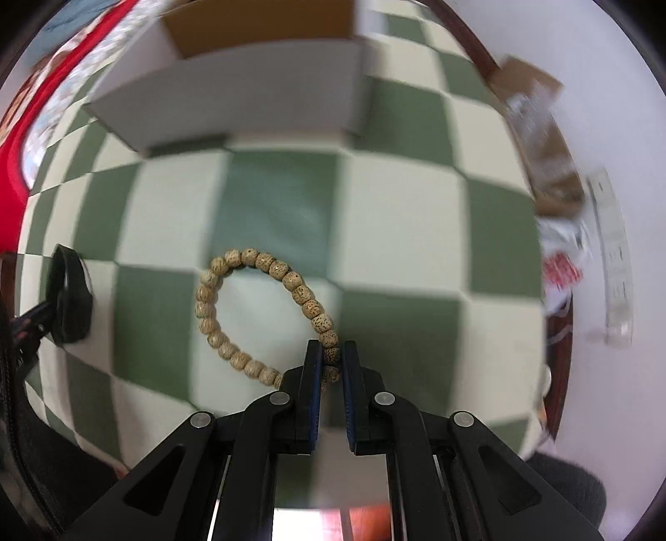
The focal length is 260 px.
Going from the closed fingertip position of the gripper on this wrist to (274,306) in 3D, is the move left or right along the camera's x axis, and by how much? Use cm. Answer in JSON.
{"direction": "left", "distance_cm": 3.1}

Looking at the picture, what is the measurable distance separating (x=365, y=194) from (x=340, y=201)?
0.050 ft

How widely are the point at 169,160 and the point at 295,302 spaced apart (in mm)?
137

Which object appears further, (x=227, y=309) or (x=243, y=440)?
(x=227, y=309)

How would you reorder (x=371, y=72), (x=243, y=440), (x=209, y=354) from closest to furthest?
1. (x=243, y=440)
2. (x=209, y=354)
3. (x=371, y=72)

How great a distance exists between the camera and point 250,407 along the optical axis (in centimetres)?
7.0

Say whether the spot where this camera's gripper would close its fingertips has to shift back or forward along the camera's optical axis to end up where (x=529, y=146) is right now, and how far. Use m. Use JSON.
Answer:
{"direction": "forward", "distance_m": 0.374}

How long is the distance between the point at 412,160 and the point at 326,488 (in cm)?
21.2

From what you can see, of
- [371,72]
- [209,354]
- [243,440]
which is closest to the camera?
[243,440]

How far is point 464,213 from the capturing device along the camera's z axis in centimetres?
13.9

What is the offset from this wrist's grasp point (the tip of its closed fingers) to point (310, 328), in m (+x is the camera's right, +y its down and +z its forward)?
(-0.012, -0.013, 0.002)

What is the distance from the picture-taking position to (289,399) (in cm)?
7.5

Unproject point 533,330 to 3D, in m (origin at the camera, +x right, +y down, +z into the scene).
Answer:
(0.137, 0.033, 0.133)

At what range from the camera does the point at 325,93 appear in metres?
0.109

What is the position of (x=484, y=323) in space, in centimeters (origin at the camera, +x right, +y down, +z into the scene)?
(9.2, 2.4, 13.3)

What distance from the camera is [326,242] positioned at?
0.136 m

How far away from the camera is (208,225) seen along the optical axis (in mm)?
136

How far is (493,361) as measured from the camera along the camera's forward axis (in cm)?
13.1

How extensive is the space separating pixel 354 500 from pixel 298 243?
0.165 metres

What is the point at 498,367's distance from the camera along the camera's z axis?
13.0cm

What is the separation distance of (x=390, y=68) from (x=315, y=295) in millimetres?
191

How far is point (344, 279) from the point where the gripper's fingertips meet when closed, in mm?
39

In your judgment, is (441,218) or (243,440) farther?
(441,218)

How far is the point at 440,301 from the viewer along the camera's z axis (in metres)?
0.134

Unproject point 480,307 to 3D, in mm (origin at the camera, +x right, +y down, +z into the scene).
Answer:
(89, 15, 134)
